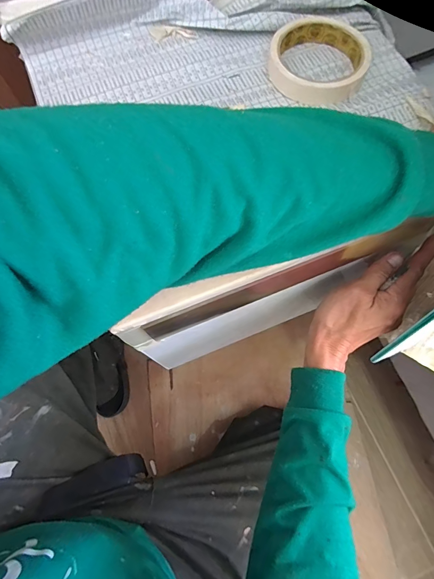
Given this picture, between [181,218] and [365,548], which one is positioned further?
[365,548]

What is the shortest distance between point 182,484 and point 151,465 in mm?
256

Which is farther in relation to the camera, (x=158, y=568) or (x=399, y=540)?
(x=399, y=540)

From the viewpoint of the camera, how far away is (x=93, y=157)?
0.365 ft

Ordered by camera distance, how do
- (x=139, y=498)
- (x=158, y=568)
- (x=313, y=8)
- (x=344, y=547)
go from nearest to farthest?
(x=344, y=547) < (x=313, y=8) < (x=158, y=568) < (x=139, y=498)

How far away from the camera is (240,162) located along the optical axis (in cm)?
13.4

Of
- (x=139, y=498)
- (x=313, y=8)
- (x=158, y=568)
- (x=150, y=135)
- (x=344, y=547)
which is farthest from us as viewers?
(x=139, y=498)

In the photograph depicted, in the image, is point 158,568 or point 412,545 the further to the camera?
point 412,545

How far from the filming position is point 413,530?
0.640 metres

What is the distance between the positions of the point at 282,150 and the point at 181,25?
29.4 centimetres

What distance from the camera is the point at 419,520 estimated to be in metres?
0.655

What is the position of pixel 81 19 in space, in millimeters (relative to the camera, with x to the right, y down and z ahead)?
(-129, -257, 313)

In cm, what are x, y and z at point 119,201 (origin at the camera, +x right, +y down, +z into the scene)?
(-3.5, -3.2, 11.8)

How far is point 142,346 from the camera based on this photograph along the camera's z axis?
1.019 feet

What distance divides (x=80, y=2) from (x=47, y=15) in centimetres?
3.2

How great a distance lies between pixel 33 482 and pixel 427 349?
48.7 centimetres

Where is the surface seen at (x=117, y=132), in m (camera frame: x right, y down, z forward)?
(-0.035, -0.055, 0.117)

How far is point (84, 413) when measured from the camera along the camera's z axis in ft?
1.472

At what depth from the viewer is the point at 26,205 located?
0.347 feet

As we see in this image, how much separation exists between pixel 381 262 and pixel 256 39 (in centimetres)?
25.6

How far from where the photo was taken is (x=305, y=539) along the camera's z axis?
27.4 centimetres

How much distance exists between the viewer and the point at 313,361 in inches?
12.86

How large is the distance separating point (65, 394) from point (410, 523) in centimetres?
69.2
